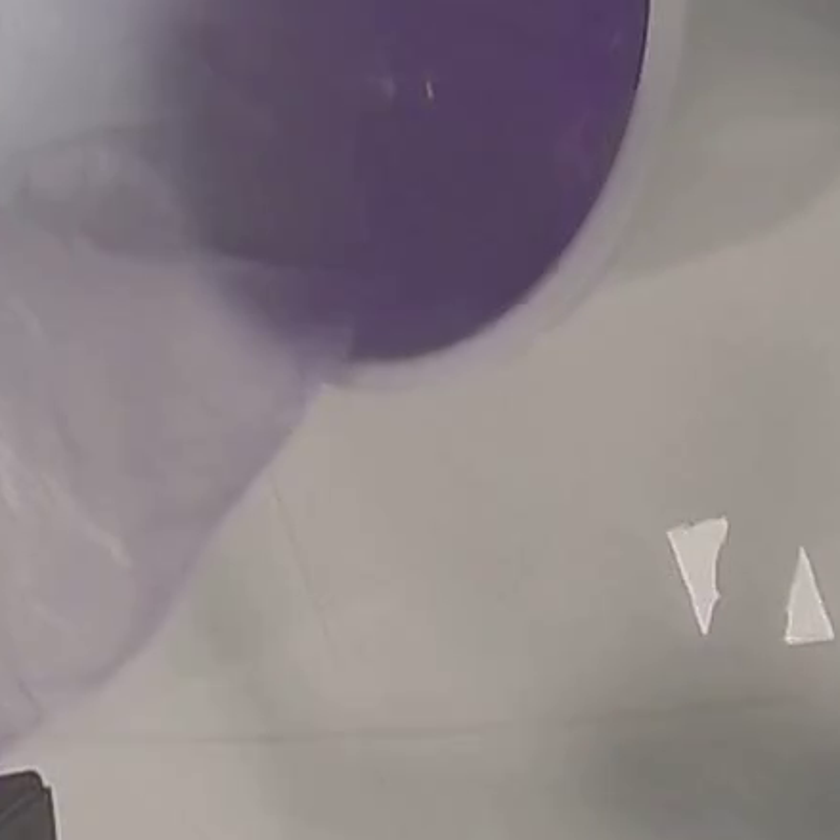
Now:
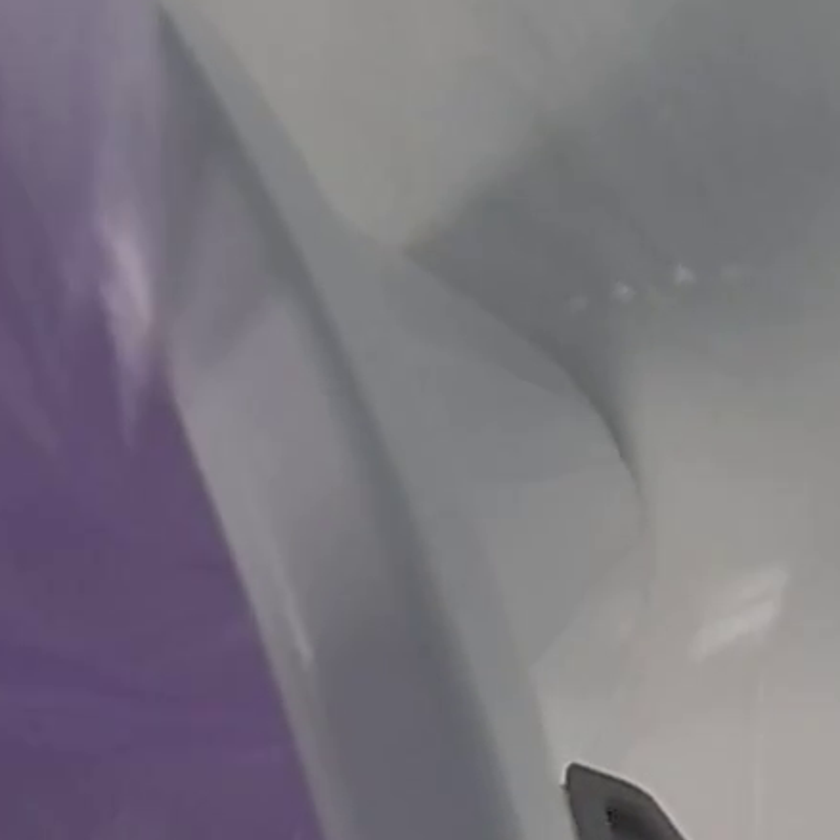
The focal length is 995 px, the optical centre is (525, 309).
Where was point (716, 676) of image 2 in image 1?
out of view
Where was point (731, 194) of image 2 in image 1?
out of view
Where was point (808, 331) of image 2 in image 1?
out of view
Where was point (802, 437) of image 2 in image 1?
out of view
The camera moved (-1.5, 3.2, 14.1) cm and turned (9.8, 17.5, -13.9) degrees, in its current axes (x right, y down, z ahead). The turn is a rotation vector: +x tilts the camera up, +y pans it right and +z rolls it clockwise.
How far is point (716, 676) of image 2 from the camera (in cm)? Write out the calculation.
Same point in image 1: out of view, so can't triangulate
Estimated depth ≈ 29.5 cm
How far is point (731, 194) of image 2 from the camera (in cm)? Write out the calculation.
Same point in image 1: out of view, so can't triangulate
Estimated depth ≈ 31.1 cm
